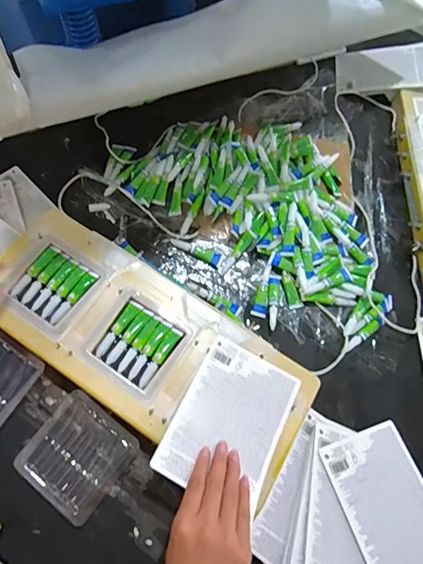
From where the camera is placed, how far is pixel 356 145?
717 mm

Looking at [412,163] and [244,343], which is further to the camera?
[412,163]

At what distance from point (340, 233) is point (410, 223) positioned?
0.12m

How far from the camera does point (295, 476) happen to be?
1.615 ft

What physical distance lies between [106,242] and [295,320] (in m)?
0.28

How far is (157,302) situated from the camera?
523 mm

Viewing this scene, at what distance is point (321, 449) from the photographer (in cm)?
50.3

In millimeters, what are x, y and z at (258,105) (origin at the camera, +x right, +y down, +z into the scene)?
(85, -323, 725)

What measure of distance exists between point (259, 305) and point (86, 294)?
236mm

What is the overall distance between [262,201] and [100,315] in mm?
288

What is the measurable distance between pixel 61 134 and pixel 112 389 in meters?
0.42

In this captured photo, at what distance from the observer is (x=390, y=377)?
0.57m

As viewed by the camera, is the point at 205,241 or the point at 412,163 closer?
the point at 205,241

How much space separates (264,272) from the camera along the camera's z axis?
0.59 metres

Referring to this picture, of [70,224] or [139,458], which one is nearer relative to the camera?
[139,458]

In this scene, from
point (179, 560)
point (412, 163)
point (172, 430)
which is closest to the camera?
point (179, 560)

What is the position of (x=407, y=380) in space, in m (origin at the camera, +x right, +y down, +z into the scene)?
(0.261, 0.129, 0.571)

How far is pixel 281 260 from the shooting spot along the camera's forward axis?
1.948 feet

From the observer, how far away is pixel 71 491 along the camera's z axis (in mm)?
461

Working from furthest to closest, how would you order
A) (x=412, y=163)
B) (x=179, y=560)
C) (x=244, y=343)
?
(x=412, y=163) → (x=244, y=343) → (x=179, y=560)

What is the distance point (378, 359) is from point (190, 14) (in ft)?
1.76

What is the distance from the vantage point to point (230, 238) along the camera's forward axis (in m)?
0.60

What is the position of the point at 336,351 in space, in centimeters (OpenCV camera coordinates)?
(16.8, 9.2, 56.6)
